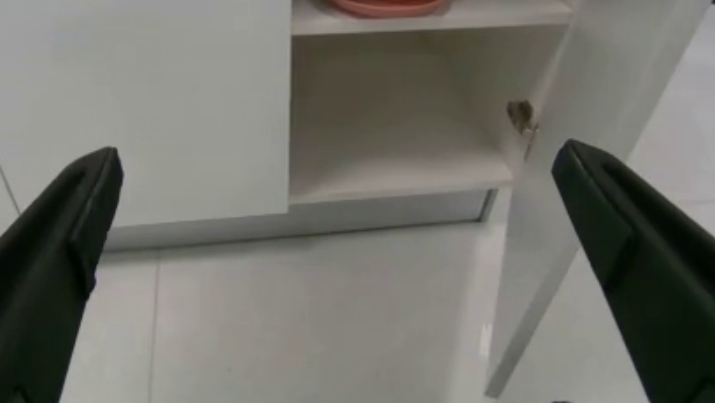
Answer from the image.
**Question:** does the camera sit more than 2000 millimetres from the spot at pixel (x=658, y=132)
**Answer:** no

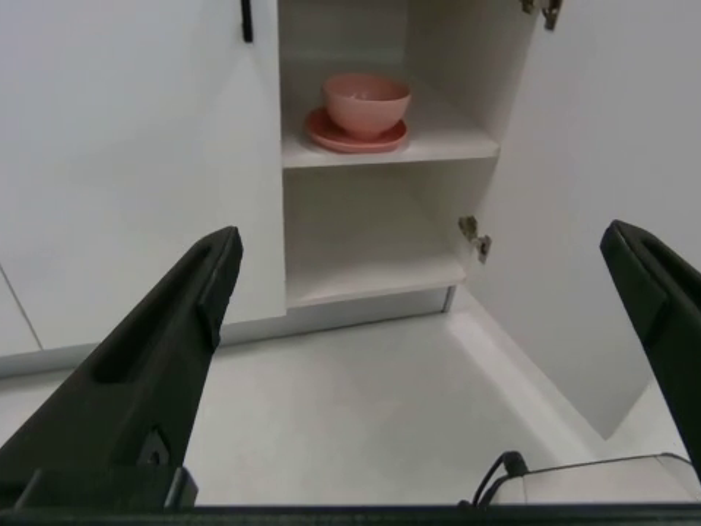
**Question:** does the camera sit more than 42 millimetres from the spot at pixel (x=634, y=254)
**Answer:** yes

